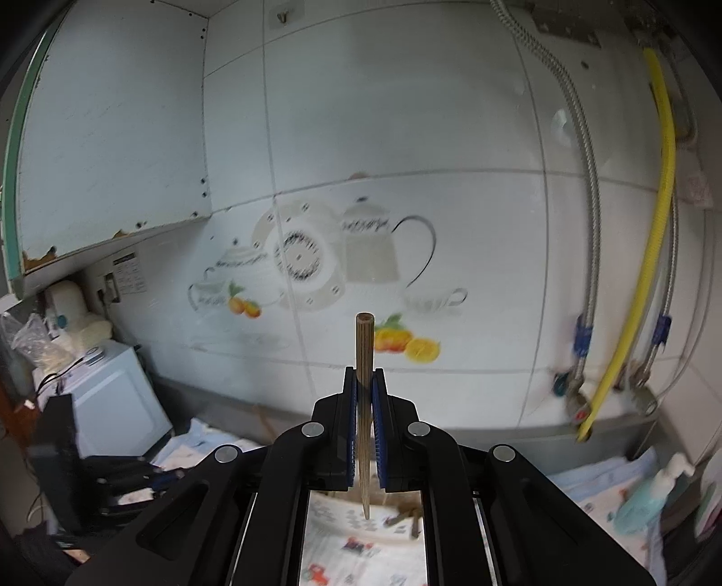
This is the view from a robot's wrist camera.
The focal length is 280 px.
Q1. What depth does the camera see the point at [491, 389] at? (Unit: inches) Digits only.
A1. 13.5

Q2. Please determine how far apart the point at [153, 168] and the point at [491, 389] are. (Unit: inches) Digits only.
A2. 21.5

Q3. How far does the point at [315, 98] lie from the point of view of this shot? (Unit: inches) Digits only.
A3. 10.6

